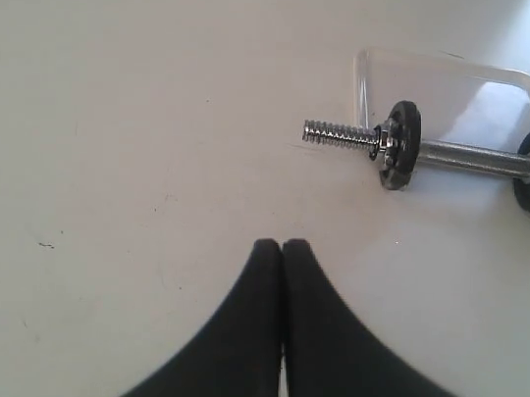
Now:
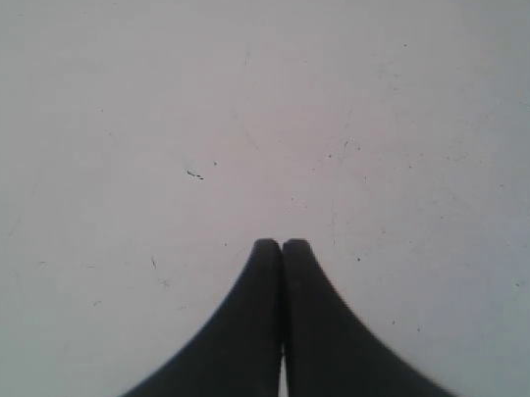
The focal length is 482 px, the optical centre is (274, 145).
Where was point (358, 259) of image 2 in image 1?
[179, 289]
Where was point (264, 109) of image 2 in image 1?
[97, 174]
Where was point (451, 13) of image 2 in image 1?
[242, 65]
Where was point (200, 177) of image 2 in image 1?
[51, 246]
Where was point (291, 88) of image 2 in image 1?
[118, 152]
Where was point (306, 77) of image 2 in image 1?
[130, 139]
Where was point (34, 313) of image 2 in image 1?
out of view
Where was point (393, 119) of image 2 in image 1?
[200, 170]
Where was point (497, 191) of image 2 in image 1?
[269, 219]
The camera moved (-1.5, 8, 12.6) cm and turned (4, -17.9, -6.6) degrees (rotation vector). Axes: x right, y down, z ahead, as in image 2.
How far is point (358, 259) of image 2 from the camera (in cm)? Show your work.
Match in image 1: (179, 289)
Lens distortion: small
Without the rotation = (179, 289) rotated by (-4, 17.9, 6.6) degrees = (312, 320)
Shift in y = 320 - 259 = 61 px
Pixels from centre = 320 - 145 = 175 px
Depth = (focal length * move down - pixels from centre * move ahead) / shift = (482 * 8 - 175 * 12.6) / 61 = (3856 - 2205) / 61 = 1651 / 61 = 27.1 cm
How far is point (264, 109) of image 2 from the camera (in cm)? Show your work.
Match in image 1: (97, 174)
Lens distortion: small
Without the rotation = (97, 174) rotated by (-4, 17.9, 6.6) degrees = (250, 194)
Shift in y = 194 - 109 = 85 px
Pixels from centre = 194 - 145 = 49 px
Depth = (focal length * move down - pixels from centre * move ahead) / shift = (482 * 8 - 49 * 12.6) / 85 = (3856 - 617.4) / 85 = 3238.6 / 85 = 38.1 cm
